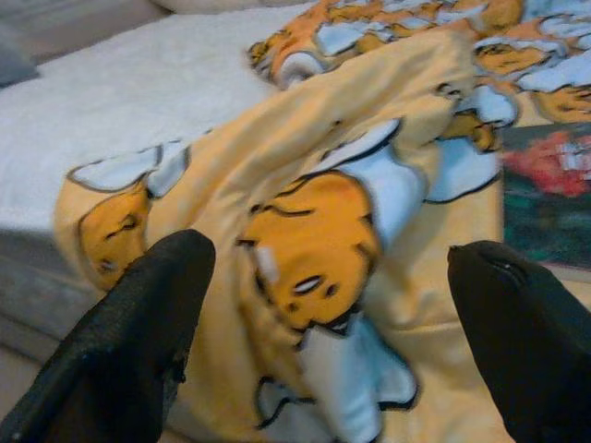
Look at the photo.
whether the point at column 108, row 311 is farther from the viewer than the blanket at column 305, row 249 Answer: No
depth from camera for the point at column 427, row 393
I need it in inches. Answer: I'd estimate 10.2 inches.
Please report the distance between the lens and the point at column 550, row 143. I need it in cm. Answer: About 37.6 centimetres.
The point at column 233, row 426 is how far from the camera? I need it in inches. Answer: It's roughly 15.6 inches from the lens.
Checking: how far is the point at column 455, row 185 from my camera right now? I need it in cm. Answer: 36.1 centimetres from the camera.
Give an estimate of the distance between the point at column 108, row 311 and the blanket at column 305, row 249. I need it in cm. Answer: The distance is about 22.8 centimetres.
